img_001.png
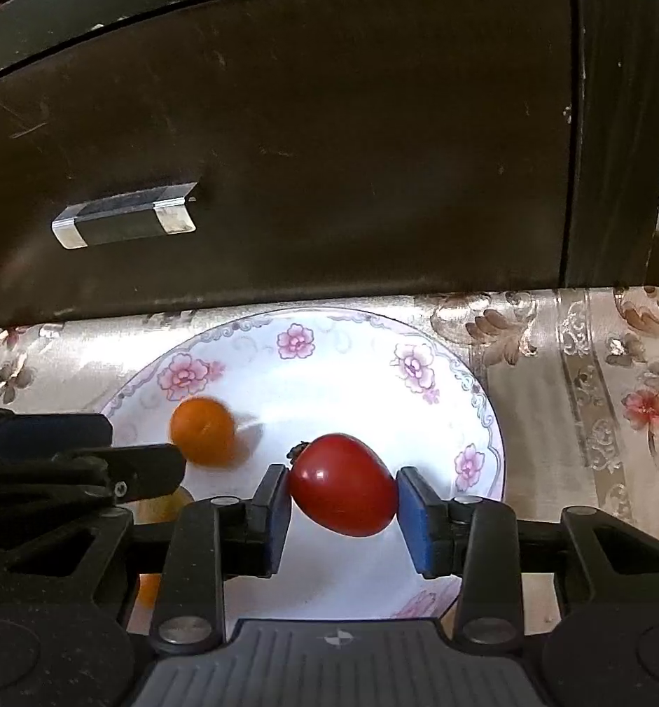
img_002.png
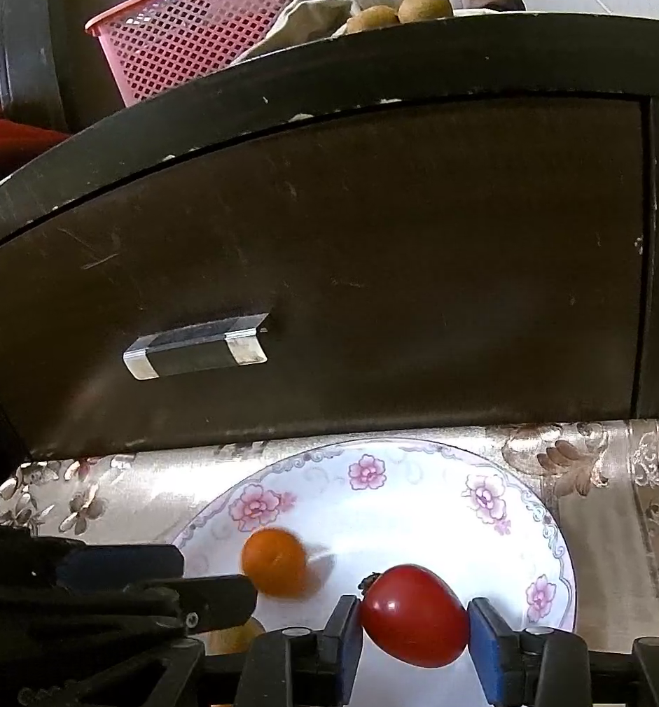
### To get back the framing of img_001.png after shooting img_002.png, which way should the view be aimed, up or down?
down

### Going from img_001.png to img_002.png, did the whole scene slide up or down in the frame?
down

